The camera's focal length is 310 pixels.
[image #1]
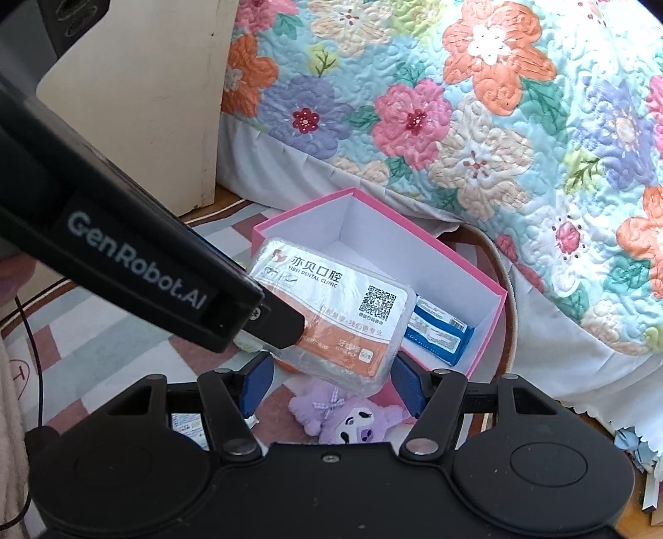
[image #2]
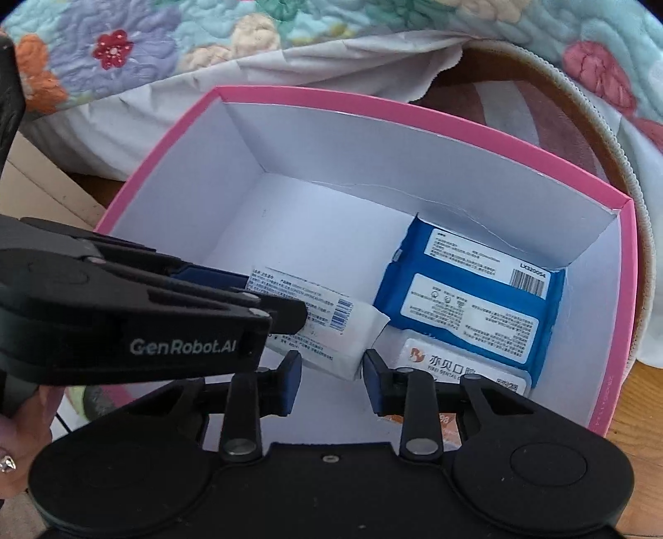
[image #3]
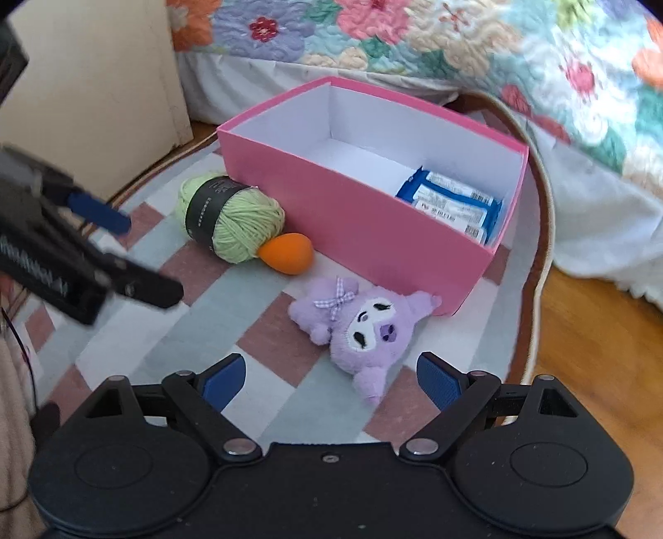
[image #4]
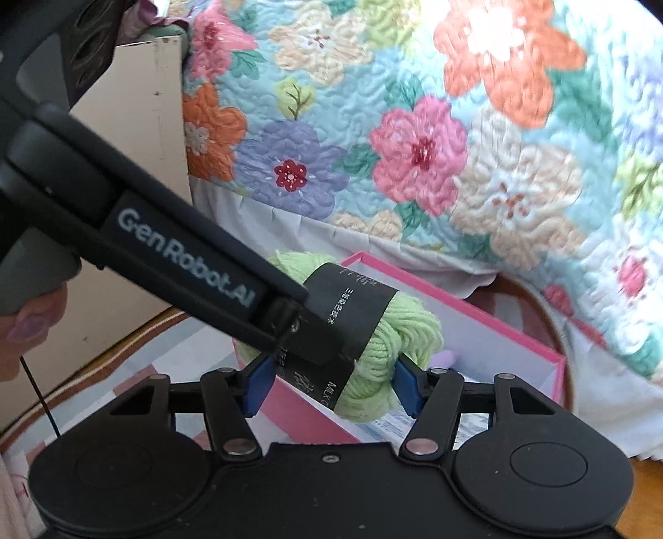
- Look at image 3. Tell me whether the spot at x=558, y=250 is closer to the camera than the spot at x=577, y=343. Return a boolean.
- False
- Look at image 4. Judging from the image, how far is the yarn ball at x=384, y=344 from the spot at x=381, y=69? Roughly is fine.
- Approximately 388 millimetres.
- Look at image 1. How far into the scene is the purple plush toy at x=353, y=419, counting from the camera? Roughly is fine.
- That's 287 millimetres.
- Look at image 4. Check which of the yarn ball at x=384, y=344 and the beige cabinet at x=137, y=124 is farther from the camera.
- The beige cabinet, by depth.
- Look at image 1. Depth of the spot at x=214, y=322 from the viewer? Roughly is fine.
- Roughly 61 millimetres.
